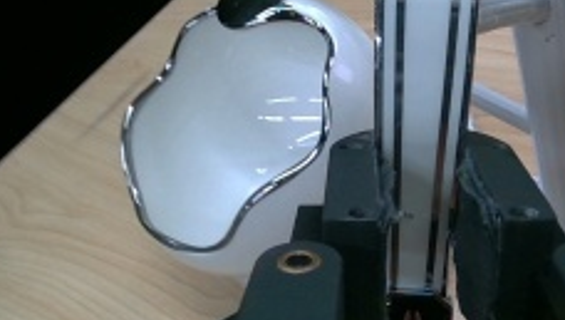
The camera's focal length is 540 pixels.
Question: Roughly how much farther back than the point at (467, 38) is the point at (35, 244)? Round it. Spell it out.
Answer: thirty-two centimetres

Question: Which of these is closer to the viewer: the point at (90, 83) or the point at (283, 306)?
Answer: the point at (283, 306)

Question: Does the point at (140, 38) or the point at (23, 254) sit farther from the camera?
Answer: the point at (140, 38)

Question: What distance is the point at (543, 75) from the camera at? Round it. Spell it out.
Answer: fourteen centimetres

